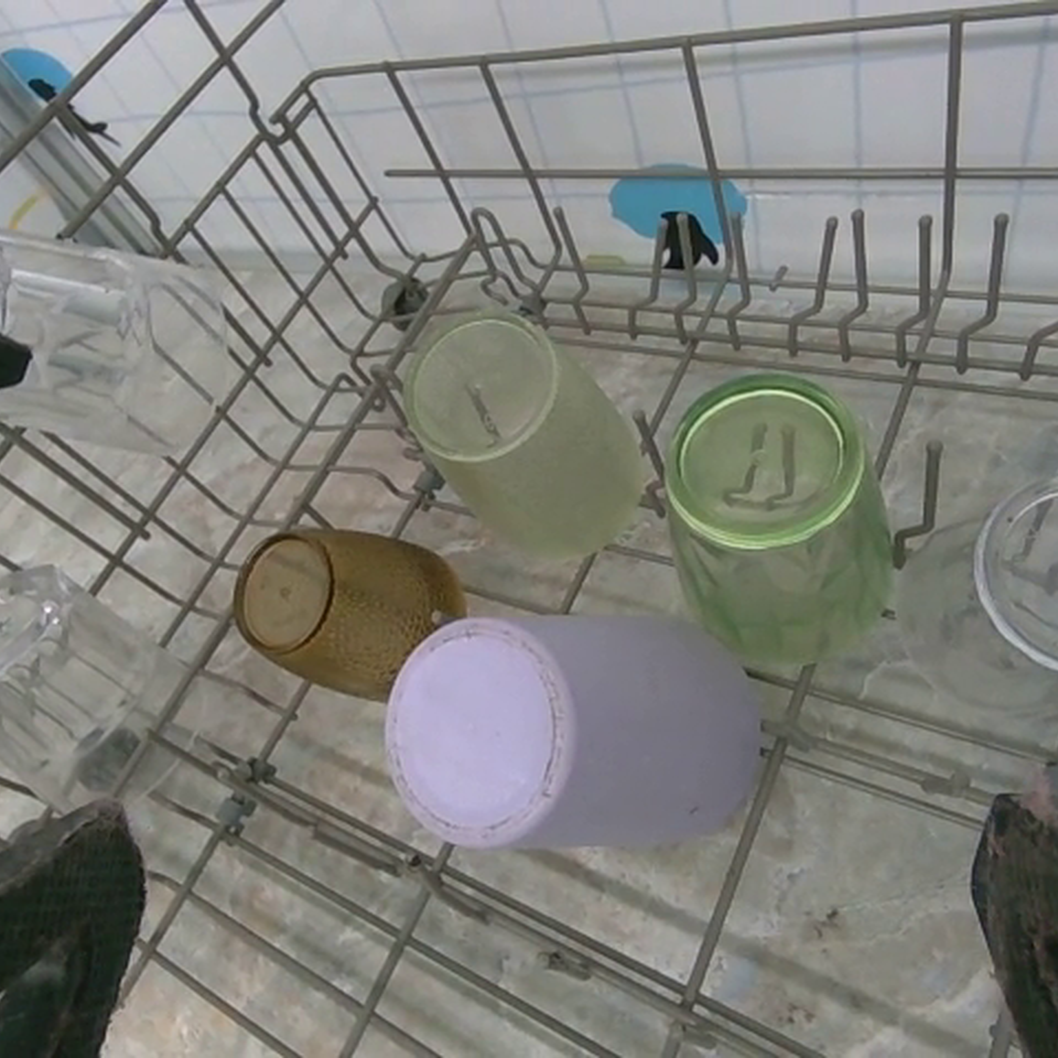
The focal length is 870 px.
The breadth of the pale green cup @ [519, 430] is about 7 centimetres.
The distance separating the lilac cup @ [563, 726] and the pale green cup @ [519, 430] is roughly 12 centimetres.
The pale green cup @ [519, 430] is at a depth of 31 centimetres.
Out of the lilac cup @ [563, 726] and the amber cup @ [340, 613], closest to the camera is the lilac cup.
